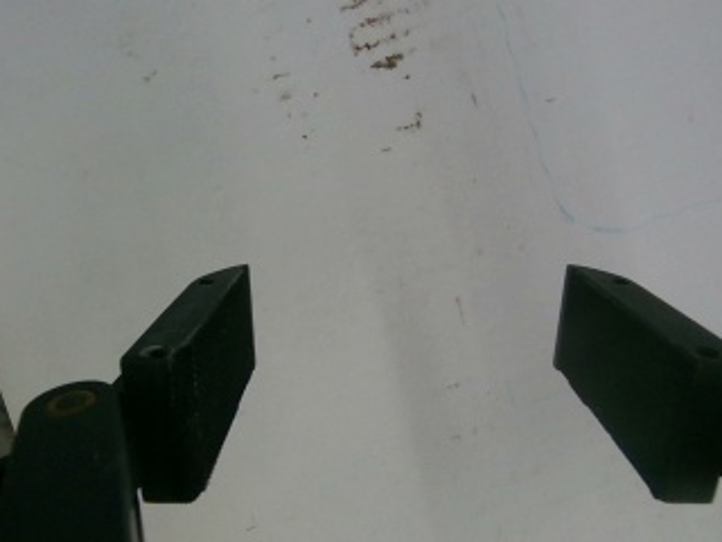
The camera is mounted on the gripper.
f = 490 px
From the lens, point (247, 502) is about 25.3 cm away.
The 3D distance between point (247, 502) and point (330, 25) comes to 24.5 cm.
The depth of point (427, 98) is 24.6 cm.
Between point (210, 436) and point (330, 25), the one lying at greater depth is point (330, 25).
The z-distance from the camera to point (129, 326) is 24.7 cm.
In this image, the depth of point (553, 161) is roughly 24.9 cm.
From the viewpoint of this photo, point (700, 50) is 24.9 cm away.
